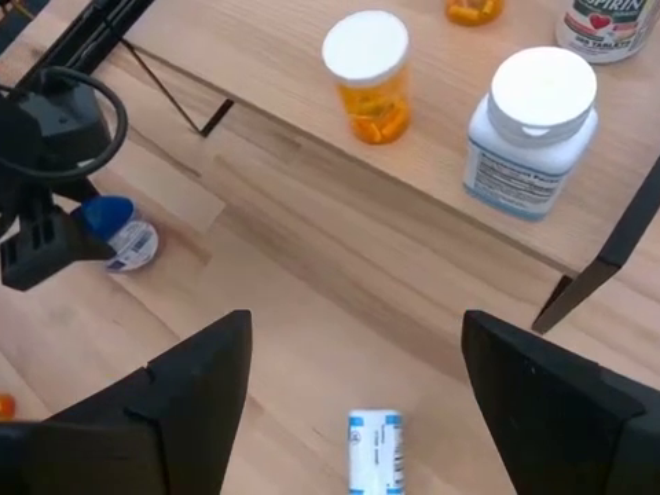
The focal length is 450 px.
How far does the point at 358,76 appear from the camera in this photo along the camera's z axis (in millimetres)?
226

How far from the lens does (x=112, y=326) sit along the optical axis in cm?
45.3

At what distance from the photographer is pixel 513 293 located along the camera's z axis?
0.378m

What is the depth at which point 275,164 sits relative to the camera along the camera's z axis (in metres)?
0.476

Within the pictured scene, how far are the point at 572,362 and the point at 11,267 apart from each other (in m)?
0.335

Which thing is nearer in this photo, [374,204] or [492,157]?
[492,157]

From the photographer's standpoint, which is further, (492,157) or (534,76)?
(492,157)

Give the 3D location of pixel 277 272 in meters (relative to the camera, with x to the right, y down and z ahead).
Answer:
(-0.051, 0.025, 0.433)

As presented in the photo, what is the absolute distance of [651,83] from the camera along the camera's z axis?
0.258m

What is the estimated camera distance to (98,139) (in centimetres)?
31.3

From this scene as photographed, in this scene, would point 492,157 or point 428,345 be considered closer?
point 492,157

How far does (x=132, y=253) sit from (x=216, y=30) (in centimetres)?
22.2

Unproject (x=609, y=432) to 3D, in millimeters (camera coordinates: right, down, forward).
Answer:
(38, 25, 61)

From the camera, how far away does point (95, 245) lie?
1.192 ft

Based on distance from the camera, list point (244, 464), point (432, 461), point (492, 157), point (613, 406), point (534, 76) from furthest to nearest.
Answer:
point (244, 464) → point (432, 461) → point (492, 157) → point (534, 76) → point (613, 406)

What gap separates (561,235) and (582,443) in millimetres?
196

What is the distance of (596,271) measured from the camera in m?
0.213

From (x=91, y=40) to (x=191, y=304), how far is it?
0.415m

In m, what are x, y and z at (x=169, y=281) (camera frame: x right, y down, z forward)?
(-0.165, 0.035, 0.457)

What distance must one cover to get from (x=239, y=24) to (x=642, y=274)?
377 mm

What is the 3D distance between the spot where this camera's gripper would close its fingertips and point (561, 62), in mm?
147

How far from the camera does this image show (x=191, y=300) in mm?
443

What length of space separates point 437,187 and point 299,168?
0.749ft

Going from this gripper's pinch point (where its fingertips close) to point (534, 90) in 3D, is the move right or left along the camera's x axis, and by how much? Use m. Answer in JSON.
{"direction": "right", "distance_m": 0.074}

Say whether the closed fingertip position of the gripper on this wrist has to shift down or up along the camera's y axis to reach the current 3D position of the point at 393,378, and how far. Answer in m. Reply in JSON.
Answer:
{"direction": "down", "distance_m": 0.090}

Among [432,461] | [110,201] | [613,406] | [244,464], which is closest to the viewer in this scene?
[613,406]

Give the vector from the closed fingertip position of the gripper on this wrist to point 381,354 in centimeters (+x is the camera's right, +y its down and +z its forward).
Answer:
(3.6, 7.2, 27.5)
